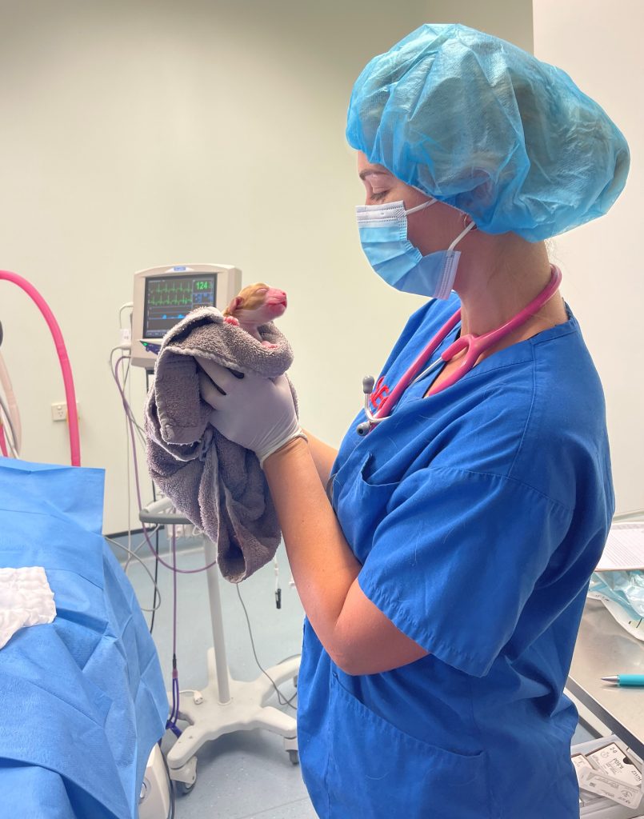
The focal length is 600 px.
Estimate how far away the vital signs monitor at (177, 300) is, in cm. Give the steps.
Opposite edges: (133, 288), (241, 288)
Actual size ≈ 29.6 cm
Apparent size = 241 − 133 = 108 px
Distance = focal length × actual size ÷ apparent size = 600 × 29.6 ÷ 108 = 164.4 cm
